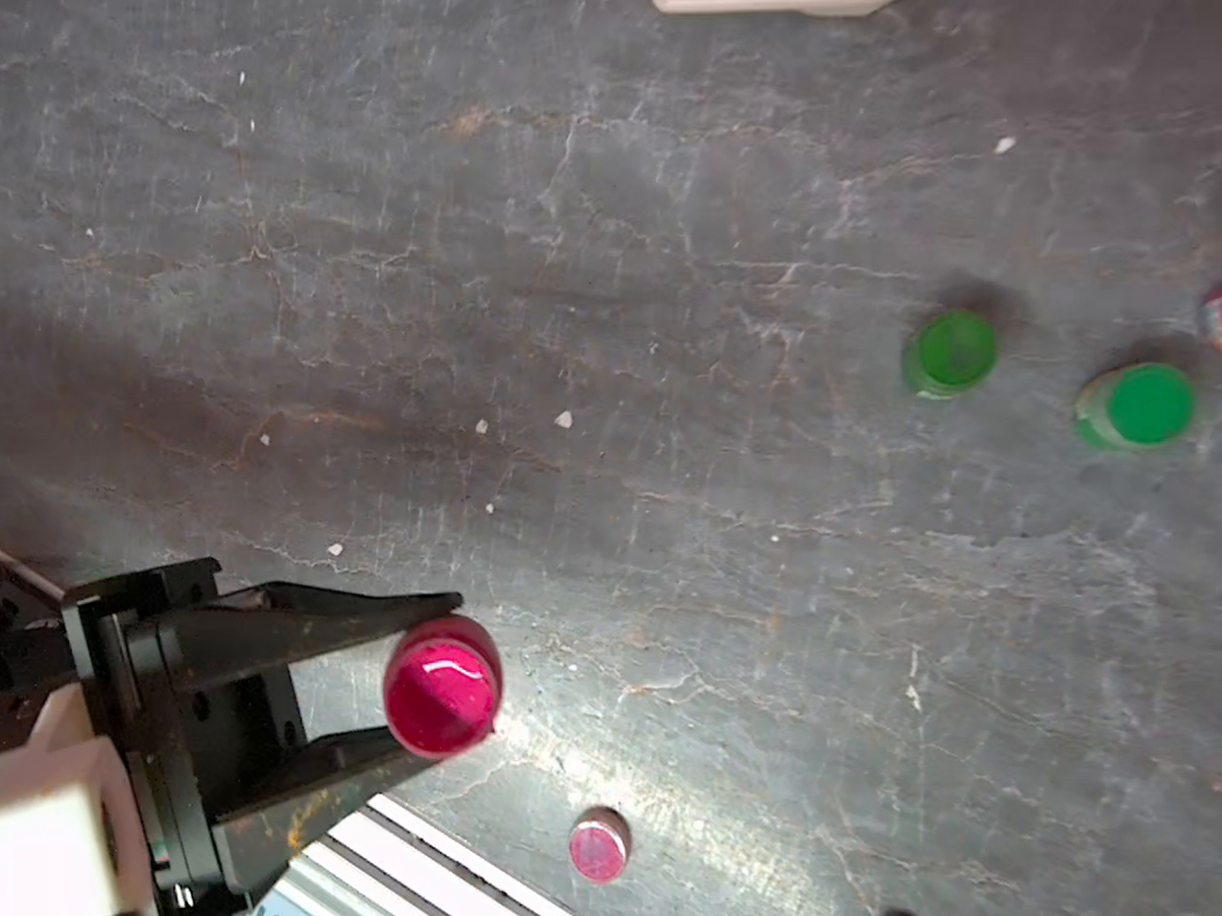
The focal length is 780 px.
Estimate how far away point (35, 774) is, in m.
0.153
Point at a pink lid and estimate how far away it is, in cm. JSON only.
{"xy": [597, 844], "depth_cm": 42.1}
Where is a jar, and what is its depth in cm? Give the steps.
Location: (442, 687)
Edge pixels: (384, 709), (501, 667)
Apparent size = √((501 - 384)² + (709 - 667)²) = 124 px
Actual size ≈ 3.2 cm
Distance = focal length · actual size / apparent size = 780 · 3.2 / 124 = 20.1 cm
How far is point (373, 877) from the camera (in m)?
0.474
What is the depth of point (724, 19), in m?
0.400
